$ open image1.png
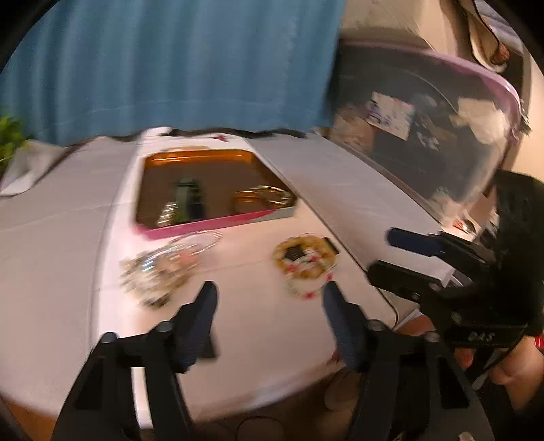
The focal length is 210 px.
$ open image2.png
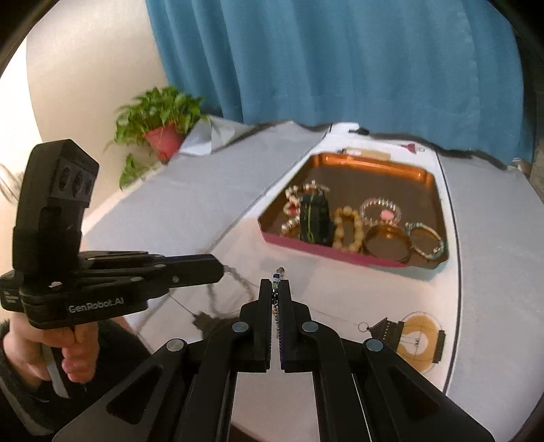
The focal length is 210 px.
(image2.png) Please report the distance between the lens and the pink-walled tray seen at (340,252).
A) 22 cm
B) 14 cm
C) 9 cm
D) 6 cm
A)

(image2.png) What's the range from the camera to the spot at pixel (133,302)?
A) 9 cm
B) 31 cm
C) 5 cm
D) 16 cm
A)

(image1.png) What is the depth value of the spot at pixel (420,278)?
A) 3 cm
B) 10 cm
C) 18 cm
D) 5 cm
B)

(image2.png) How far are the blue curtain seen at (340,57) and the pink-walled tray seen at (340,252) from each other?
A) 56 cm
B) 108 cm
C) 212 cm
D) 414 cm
A)

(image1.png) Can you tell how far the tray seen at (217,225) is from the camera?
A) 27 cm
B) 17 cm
A)

